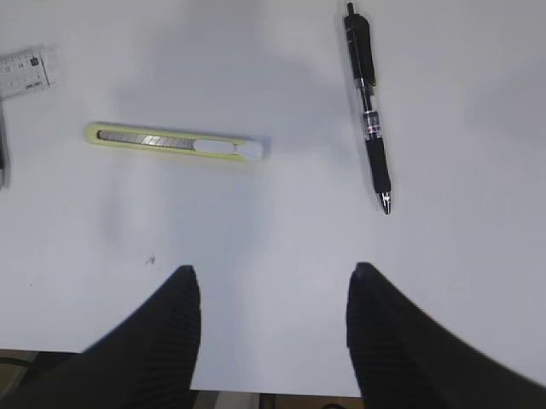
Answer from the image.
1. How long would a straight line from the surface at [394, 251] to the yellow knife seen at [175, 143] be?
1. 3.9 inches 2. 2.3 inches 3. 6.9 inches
3
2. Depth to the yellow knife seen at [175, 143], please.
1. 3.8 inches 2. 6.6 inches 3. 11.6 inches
3
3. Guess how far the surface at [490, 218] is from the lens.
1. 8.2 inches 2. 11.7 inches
2
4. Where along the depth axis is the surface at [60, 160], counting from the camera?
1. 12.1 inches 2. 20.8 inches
1
